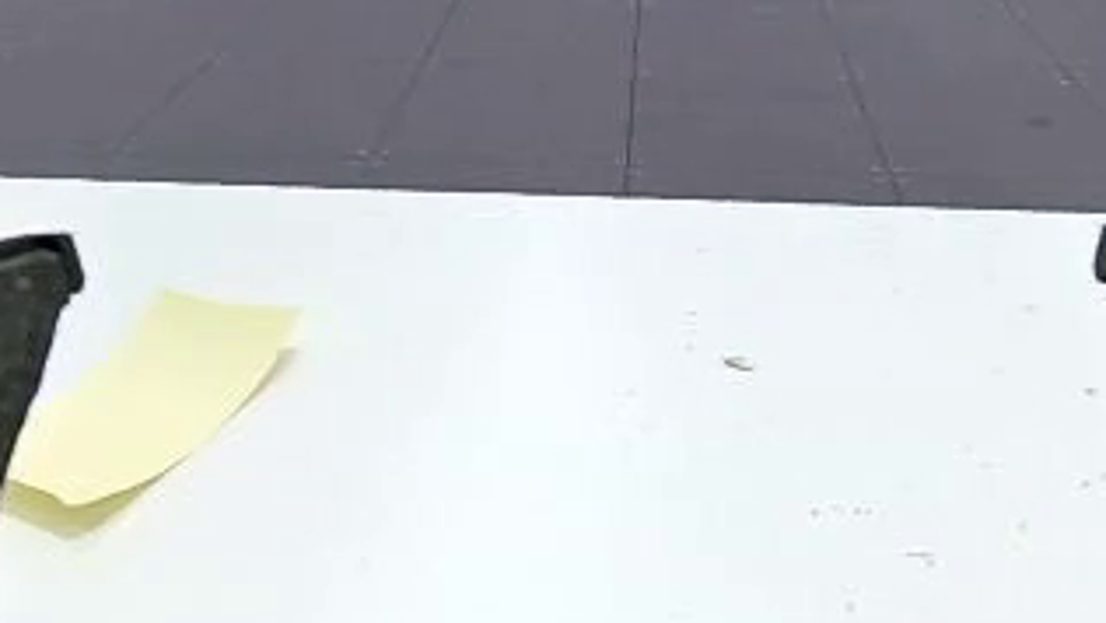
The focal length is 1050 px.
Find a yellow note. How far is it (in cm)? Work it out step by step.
Location: (152, 397)
Opposite edges: (28, 510), (253, 305)
Span in pixels = sqrt((253 - 28)^2 + (510 - 305)^2) = 304 px
Real span: about 8.1 cm
Depth = focal length * real span / span in pixels = 1050 * 8.1 / 304 = 28.0 cm
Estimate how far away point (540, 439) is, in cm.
29.0
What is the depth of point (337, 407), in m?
0.298
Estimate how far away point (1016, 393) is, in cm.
31.3
